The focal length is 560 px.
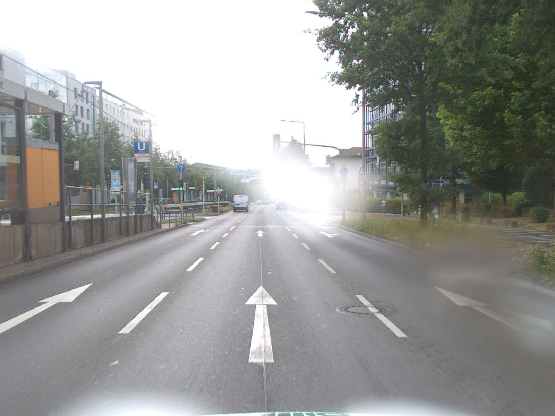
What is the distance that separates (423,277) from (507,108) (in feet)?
51.0

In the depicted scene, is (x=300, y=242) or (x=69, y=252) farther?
(x=300, y=242)

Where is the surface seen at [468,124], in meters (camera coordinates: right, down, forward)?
(9.02, -3.76, 26.43)

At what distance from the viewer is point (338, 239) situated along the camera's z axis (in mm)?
22521

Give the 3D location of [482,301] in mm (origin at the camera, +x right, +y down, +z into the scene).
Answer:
(3191, 1390, 8725)

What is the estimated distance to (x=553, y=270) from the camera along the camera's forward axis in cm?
1059

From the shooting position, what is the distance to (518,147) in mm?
26010

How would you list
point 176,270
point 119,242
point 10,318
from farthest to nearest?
point 119,242, point 176,270, point 10,318

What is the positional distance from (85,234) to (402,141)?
489 inches

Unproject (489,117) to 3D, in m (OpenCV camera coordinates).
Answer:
(11.24, -4.58, 29.63)

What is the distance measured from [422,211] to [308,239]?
15.4 ft

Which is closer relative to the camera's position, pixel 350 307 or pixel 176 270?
pixel 350 307

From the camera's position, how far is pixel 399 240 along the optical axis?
20.6 m

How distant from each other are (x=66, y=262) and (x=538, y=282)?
33.1 ft

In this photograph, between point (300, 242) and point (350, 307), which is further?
point (300, 242)

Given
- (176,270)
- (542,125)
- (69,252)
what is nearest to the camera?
(176,270)

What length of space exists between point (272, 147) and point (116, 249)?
2444 cm

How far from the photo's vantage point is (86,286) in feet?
32.4

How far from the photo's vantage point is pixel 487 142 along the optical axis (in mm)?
27704

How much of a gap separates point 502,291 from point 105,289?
6.76m

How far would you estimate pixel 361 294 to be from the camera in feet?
30.6

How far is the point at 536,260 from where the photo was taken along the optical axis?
11.2 metres

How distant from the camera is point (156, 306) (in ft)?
26.3
